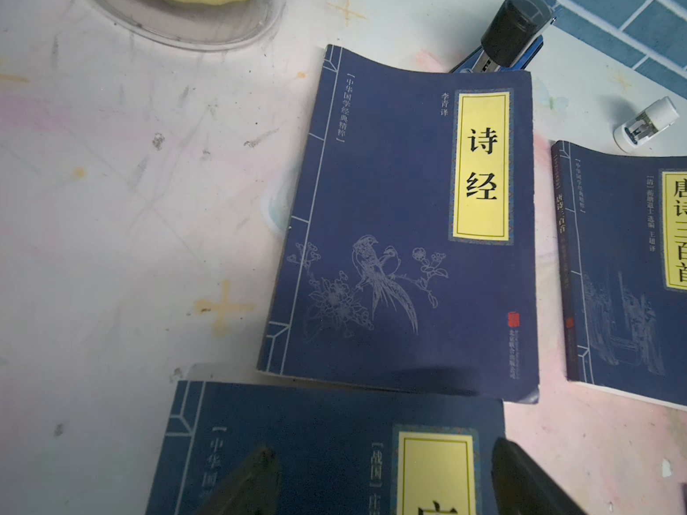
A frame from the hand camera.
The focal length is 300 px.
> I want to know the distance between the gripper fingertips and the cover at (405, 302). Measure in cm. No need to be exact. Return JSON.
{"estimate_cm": 7}
